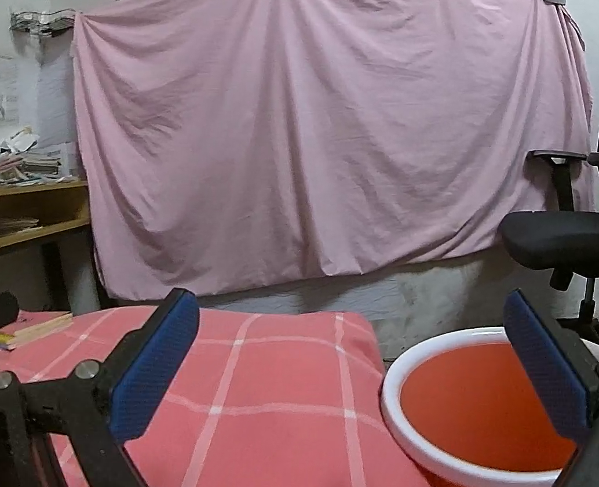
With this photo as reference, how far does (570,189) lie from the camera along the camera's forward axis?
95.5 cm

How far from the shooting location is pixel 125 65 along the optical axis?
3.449 feet

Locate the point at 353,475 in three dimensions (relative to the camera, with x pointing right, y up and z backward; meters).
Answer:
(0.028, -0.151, -0.193)

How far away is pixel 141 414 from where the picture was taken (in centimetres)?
7.7

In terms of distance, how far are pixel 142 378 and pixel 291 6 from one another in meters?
1.190

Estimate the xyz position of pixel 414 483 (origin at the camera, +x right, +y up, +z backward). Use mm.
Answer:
(73, -176, -204)

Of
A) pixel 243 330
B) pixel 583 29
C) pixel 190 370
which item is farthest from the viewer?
pixel 583 29

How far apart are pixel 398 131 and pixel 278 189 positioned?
1.350 ft

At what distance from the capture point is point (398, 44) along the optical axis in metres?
0.981

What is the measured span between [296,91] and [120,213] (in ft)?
2.428

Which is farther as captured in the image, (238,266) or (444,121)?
(238,266)

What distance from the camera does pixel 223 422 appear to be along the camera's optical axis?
246mm

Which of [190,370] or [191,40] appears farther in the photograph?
[191,40]

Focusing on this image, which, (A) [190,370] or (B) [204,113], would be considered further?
(B) [204,113]

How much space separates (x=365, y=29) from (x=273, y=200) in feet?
2.065

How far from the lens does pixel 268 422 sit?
0.244 m

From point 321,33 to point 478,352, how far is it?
3.286 feet

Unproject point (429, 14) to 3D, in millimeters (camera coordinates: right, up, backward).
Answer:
(419, 755, -946)

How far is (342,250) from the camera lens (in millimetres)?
1094

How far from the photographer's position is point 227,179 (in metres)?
1.116

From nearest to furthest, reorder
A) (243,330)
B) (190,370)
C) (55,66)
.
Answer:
(190,370)
(243,330)
(55,66)

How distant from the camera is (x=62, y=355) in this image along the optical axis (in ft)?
1.098

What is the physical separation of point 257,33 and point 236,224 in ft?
2.060
